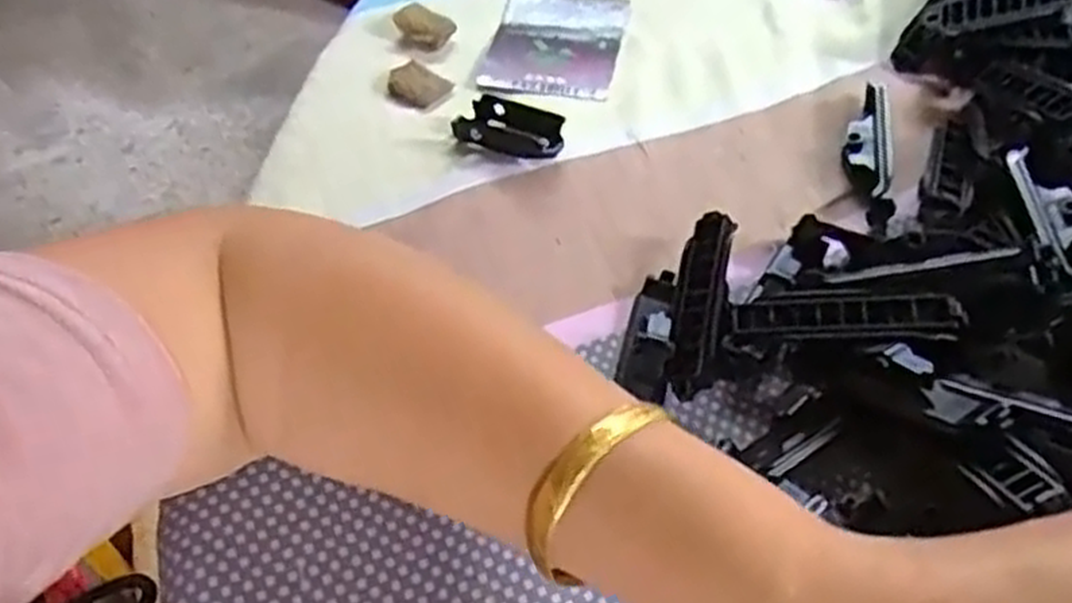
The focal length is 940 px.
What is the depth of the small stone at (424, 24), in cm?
45.1
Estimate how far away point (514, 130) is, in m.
0.396
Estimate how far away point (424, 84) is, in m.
0.426
